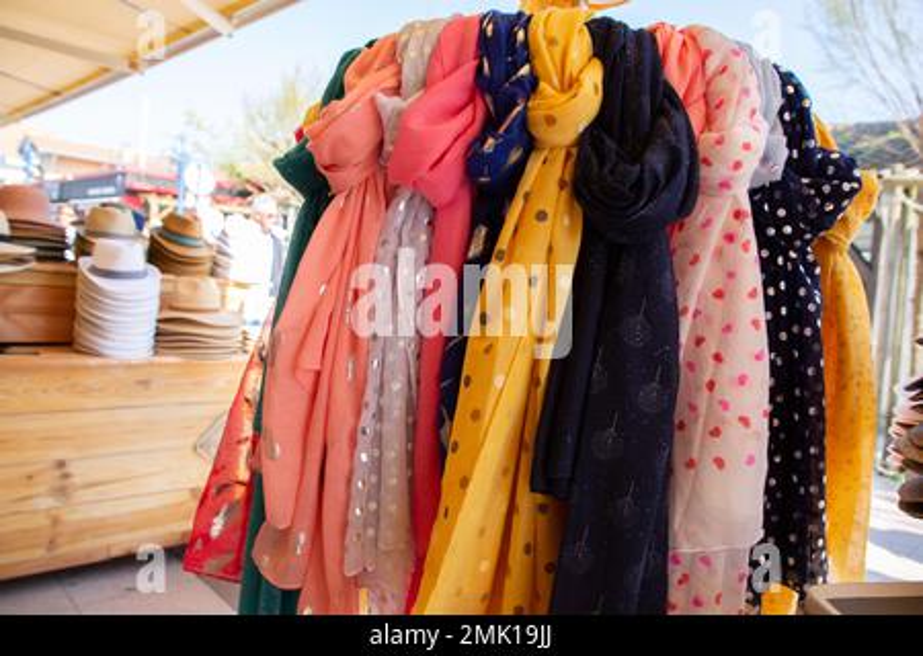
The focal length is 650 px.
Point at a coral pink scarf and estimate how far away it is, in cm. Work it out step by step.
Position in the image: (450, 197)
Edge pixels: (417, 575), (454, 21)
Apparent span = √((454 - 417)² + (575 - 21)²) = 555 px
Actual span ≈ 80.2 cm
Depth = focal length · actual span / apparent span = 650 · 80.2 / 555 = 93.9 cm
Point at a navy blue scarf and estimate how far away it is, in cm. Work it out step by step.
Position in the image: (622, 339)
Edge pixels: (602, 609), (643, 31)
Apparent span = √((643 - 602)² + (609 - 31)²) = 579 px
Actual span ≈ 76.2 cm
Depth = focal length · actual span / apparent span = 650 · 76.2 / 579 = 85.5 cm
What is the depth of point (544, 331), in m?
0.903
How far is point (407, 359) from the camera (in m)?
0.981
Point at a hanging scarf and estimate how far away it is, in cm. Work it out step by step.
Position in the image: (517, 363)
Edge pixels: (476, 609), (571, 11)
Apparent span = √((571 - 476)² + (609 - 11)²) = 605 px
Actual span ≈ 83.8 cm
Depth = focal length · actual span / apparent span = 650 · 83.8 / 605 = 90.0 cm
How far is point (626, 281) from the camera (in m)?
0.875
